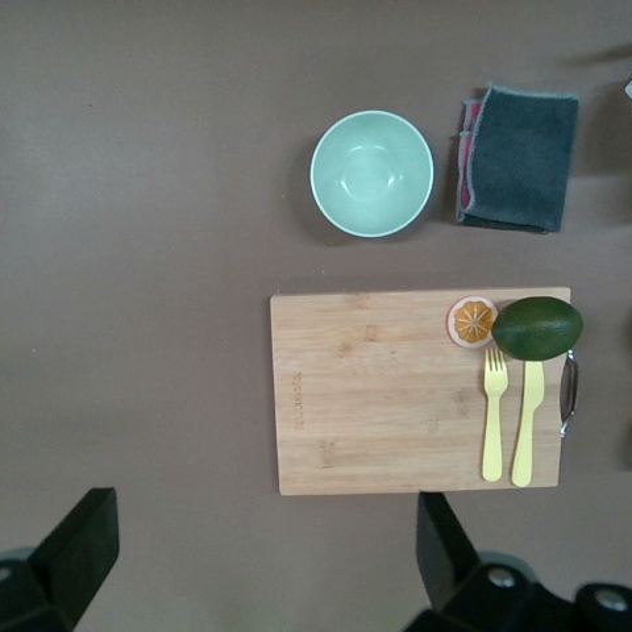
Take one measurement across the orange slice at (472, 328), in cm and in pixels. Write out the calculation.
Real span ~ 5.7 cm
Endpoints: (472, 296), (472, 348)
Span in the image = 348 - 296 = 52 px
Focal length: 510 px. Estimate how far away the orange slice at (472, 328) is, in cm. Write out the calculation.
Depth = focal length * real span / span in the image = 510 * 5.7 / 52 = 55.9 cm
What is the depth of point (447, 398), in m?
0.579
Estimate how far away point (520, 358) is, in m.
0.527
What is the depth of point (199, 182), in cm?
55.5
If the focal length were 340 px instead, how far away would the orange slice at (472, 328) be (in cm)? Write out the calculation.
Depth = focal length * real span / span in the image = 340 * 5.7 / 52 = 37.3 cm
